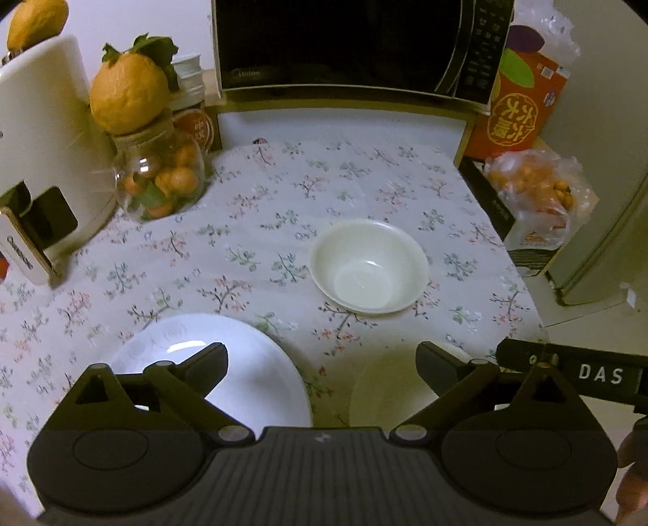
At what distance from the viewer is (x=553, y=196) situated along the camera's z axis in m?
0.485

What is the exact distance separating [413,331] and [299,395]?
5.54 inches

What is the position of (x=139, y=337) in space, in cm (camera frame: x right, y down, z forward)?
(-15.7, 5.4, 22.1)

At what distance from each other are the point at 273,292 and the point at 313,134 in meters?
0.331

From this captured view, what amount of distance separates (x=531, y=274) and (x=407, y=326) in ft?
2.299

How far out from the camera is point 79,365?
0.233 metres

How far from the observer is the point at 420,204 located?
416mm

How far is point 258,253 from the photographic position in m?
0.336

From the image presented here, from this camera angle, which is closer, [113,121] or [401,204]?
[113,121]

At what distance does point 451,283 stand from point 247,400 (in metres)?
0.254

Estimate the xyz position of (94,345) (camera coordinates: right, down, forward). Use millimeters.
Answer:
(-245, 77, 250)

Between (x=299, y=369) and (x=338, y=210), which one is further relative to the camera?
(x=338, y=210)

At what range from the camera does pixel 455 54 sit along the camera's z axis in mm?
334

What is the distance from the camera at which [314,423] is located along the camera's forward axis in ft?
0.756

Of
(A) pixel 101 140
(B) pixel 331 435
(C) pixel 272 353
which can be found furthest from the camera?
(A) pixel 101 140

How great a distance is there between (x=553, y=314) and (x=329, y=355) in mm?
782

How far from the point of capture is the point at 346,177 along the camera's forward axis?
43.7cm

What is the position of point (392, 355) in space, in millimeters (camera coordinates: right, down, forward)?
(67, 77, 273)

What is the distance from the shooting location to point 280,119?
46.9 cm

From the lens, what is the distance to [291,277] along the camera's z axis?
32.0 centimetres

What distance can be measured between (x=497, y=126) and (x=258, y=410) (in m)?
0.789

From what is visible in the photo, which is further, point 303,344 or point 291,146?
point 291,146

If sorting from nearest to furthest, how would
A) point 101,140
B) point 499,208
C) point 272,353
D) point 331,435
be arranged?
point 331,435
point 272,353
point 101,140
point 499,208
